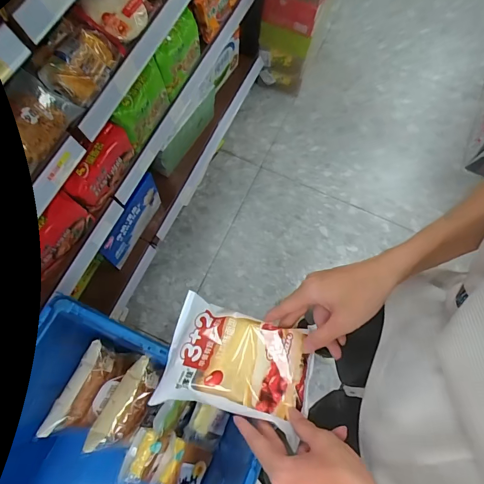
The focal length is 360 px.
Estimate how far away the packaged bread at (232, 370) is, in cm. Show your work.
Edges: (169, 349), (308, 394)
Actual span ≈ 16.7 cm
Span in pixels = √((308 - 169)² + (394 - 349)²) = 146 px
Distance from the camera = focal length × actual span / span in pixels = 360 × 16.7 / 146 = 41.2 cm
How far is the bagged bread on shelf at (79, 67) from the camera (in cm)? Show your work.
Edges: (103, 34), (58, 93)
Actual span ≈ 13.7 cm
Span in pixels = √((103 - 58)² + (93 - 34)²) = 74 px
Distance from the camera = focal length × actual span / span in pixels = 360 × 13.7 / 74 = 66.6 cm
